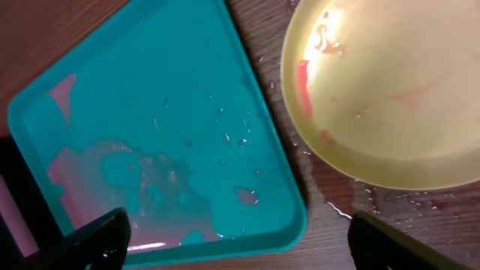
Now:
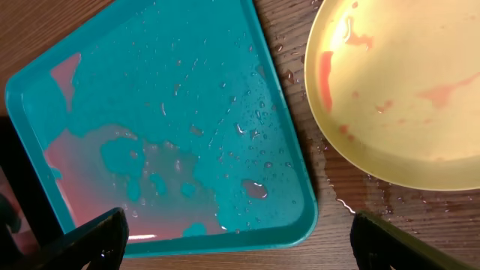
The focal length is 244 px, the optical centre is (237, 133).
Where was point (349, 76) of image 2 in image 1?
[327, 83]
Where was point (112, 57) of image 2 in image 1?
[105, 75]
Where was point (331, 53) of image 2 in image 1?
[306, 62]
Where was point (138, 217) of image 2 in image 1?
[138, 227]
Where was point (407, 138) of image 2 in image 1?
[387, 140]
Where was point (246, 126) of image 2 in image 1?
[234, 135]
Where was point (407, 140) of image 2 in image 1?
[387, 142]
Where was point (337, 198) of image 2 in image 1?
[326, 201]
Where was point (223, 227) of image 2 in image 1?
[219, 234]
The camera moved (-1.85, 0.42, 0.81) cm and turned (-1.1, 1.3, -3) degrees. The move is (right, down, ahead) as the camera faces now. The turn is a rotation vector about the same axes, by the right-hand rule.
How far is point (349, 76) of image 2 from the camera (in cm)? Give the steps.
Same point in image 1: (327, 83)
Lens distortion: small
Without the rotation = (327, 83) rotated by (1.1, -1.3, 3) degrees = (324, 83)
Disparity in x = 324 − 349 = -25 px
Pixels from centre = 324 − 237 = 87 px
Depth = (focal length × move right − pixels from centre × move ahead) ÷ disparity = (244 × (-1.85) − 87 × 0.81) ÷ (-25) = (-451.4 − 70.47) ÷ (-25) = -521.87 ÷ (-25) = 20.9 cm
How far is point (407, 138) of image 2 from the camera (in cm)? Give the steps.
Same point in image 1: (387, 140)
Lens distortion: small
Without the rotation = (387, 140) rotated by (1.1, -1.3, 3) degrees = (379, 143)
Disparity in x = 379 − 407 = -28 px
Pixels from centre = 379 − 237 = 142 px
Depth = (focal length × move right − pixels from centre × move ahead) ÷ disparity = (244 × (-1.85) − 142 × 0.81) ÷ (-28) = (-451.4 − 115.02) ÷ (-28) = -566.42 ÷ (-28) = 20.2 cm
